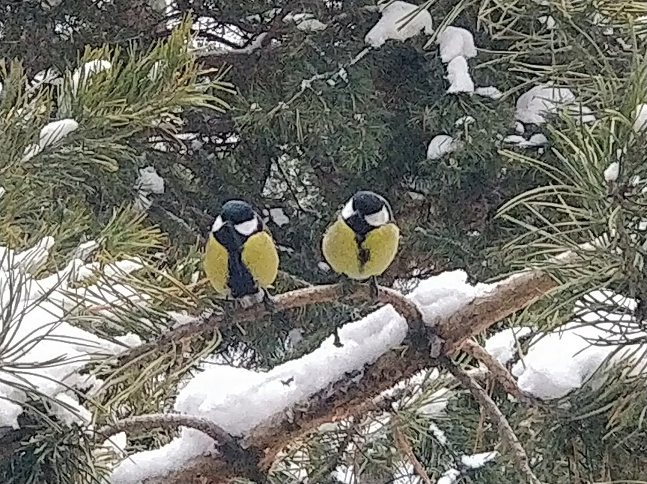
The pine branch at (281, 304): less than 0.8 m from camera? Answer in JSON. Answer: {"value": false}
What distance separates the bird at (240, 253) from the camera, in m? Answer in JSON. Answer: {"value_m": 1.34}
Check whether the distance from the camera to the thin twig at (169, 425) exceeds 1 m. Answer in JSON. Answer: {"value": true}
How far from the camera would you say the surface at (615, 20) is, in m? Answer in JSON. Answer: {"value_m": 1.28}
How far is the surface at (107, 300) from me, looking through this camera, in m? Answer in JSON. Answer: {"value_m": 1.25}
